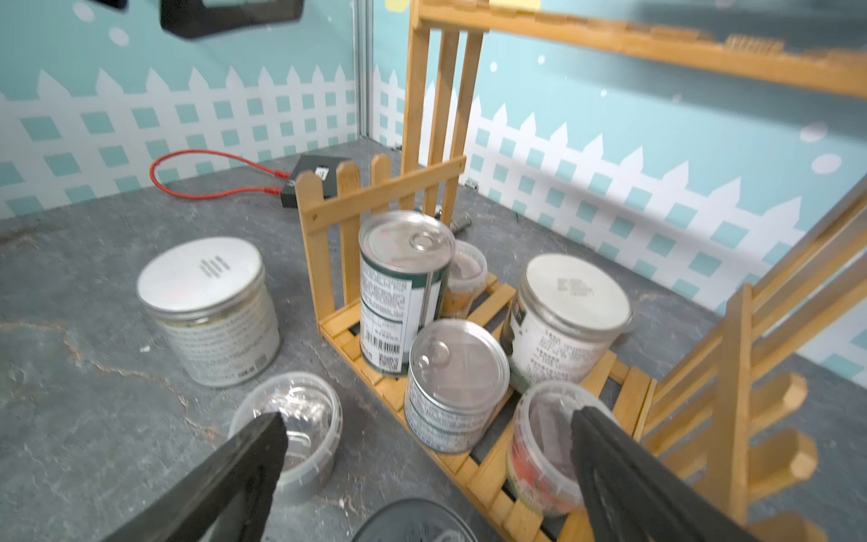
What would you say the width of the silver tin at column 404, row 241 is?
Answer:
Approx. 65 mm.
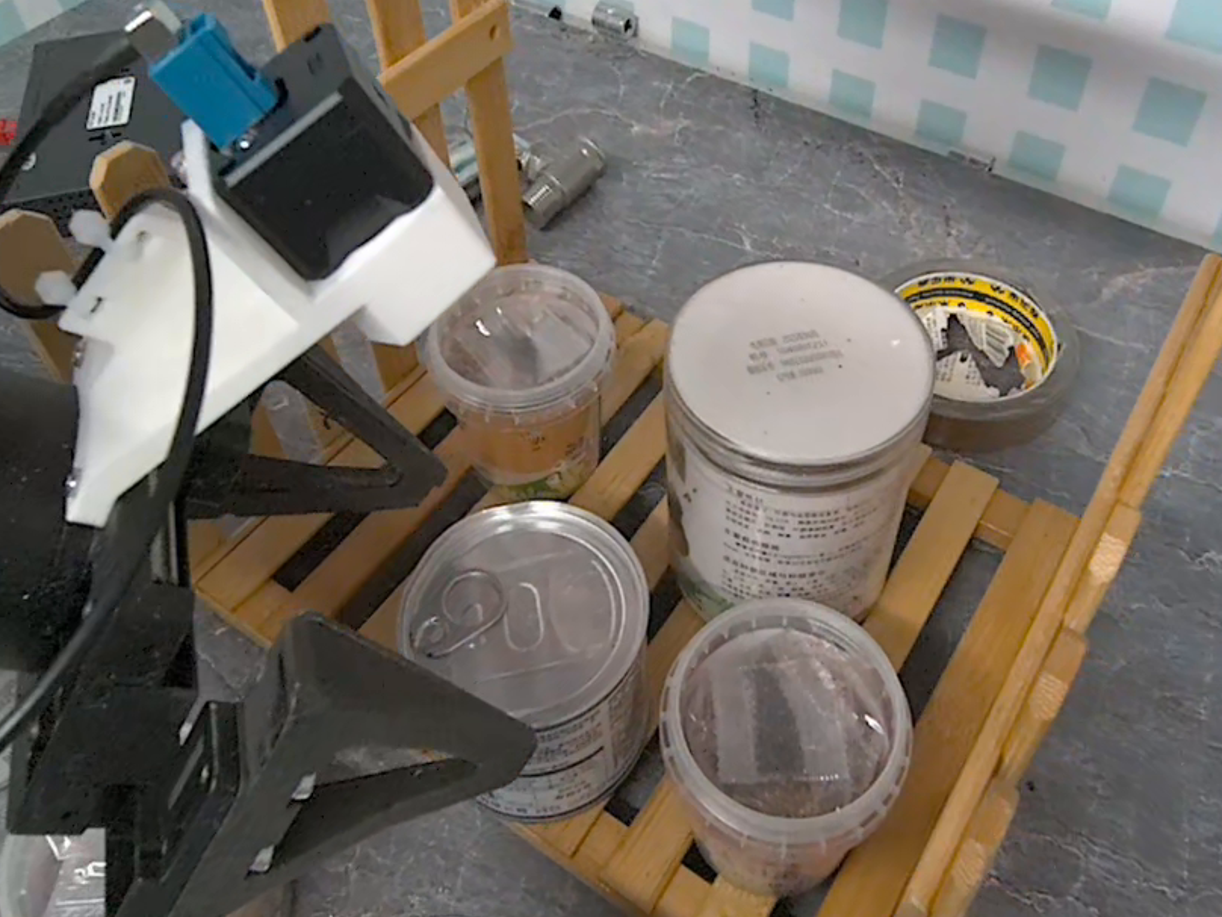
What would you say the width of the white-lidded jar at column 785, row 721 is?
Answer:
Approx. 68 mm.
